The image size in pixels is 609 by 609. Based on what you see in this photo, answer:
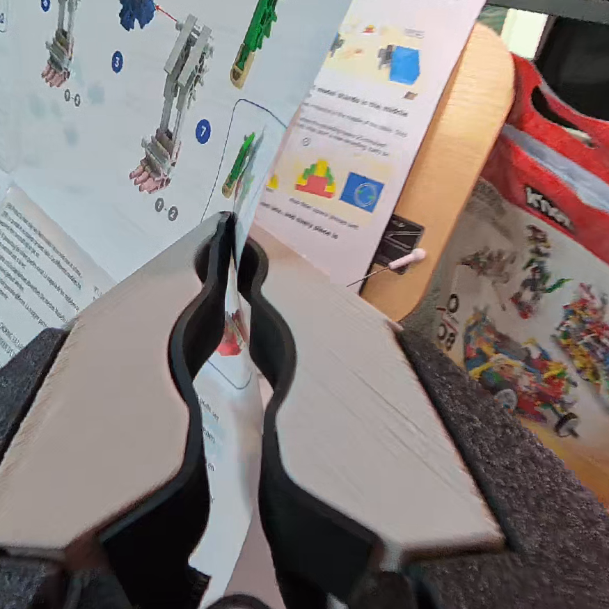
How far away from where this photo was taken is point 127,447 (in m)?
0.07

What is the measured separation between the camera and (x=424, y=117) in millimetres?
410

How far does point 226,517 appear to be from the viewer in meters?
0.16

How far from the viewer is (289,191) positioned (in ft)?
1.53

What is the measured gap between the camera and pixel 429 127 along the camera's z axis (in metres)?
0.41

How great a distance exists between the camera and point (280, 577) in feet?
1.33

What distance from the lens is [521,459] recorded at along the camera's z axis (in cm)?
7.9

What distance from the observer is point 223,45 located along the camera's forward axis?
13.4cm
